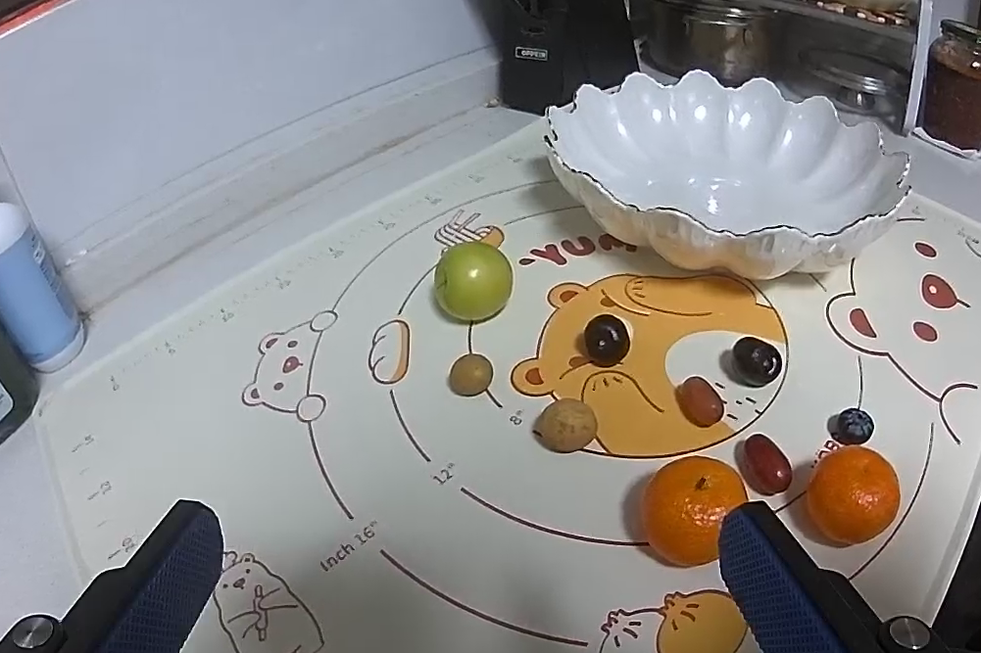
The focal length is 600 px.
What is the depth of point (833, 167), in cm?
43.5
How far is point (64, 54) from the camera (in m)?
0.355
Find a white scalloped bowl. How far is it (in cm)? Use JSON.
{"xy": [723, 169], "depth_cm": 48.3}
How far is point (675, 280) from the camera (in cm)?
39.0
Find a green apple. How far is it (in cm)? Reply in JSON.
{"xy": [471, 282], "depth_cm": 35.4}
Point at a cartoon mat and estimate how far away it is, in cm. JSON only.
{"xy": [437, 649], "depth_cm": 22.6}
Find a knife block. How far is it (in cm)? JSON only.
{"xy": [562, 3], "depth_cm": 53.7}
